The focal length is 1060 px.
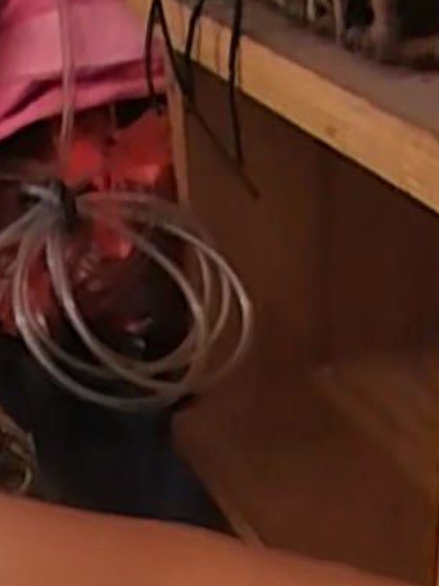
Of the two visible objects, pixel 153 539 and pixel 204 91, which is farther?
pixel 204 91

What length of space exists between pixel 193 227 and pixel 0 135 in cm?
15.2

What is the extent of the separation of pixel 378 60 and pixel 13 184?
36.5 cm

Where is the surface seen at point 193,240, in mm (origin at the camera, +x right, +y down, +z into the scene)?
(-16, -31, 647)

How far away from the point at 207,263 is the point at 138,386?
0.282ft

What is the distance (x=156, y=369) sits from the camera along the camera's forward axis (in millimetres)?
647

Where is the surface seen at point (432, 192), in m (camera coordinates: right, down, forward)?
(0.068, -0.032, 0.350)

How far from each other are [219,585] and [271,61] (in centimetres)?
24.1

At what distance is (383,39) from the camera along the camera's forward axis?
383 millimetres

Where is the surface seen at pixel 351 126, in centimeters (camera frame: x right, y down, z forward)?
(4.5, -5.7, 37.9)

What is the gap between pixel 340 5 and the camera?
1.293 ft

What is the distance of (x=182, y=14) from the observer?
0.491 metres

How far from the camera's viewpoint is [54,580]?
25.0 cm

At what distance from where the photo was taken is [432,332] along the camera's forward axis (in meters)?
0.717

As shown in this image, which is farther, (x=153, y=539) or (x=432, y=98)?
(x=432, y=98)

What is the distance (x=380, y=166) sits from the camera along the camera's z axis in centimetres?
37.1

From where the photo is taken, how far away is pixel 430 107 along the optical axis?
0.389 metres

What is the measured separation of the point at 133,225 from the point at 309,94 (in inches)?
10.31

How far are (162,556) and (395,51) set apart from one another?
0.689 feet

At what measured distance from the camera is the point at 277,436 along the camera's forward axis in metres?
0.770

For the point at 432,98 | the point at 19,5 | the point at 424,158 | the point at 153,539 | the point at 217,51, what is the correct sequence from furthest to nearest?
the point at 19,5 → the point at 217,51 → the point at 432,98 → the point at 424,158 → the point at 153,539

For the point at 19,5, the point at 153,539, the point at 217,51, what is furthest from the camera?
the point at 19,5

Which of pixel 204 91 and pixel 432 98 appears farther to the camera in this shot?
pixel 204 91
